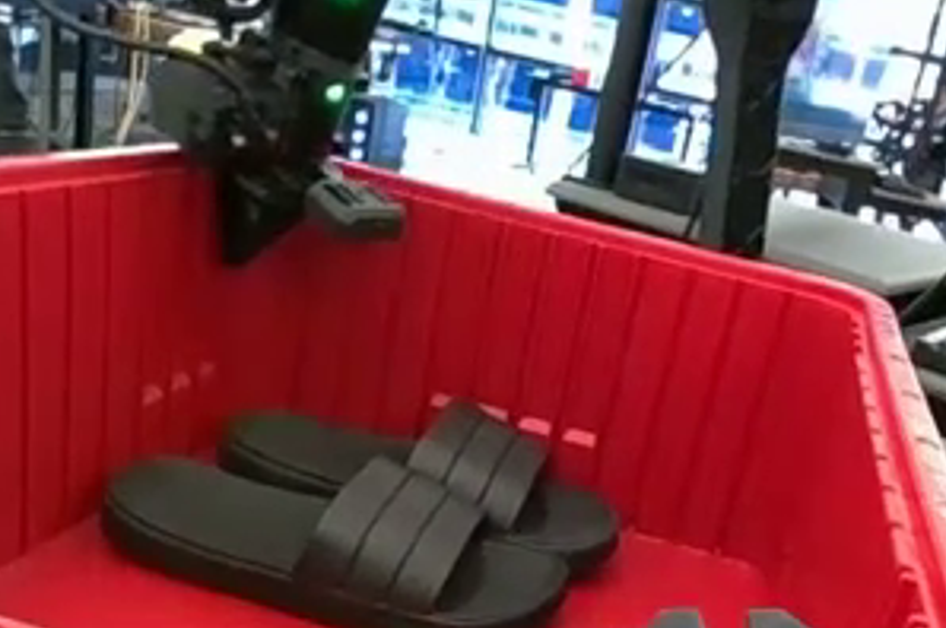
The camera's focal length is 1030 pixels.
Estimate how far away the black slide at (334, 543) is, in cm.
52.9
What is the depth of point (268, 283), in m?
0.638
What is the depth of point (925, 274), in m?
1.363
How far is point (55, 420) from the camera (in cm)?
50.1
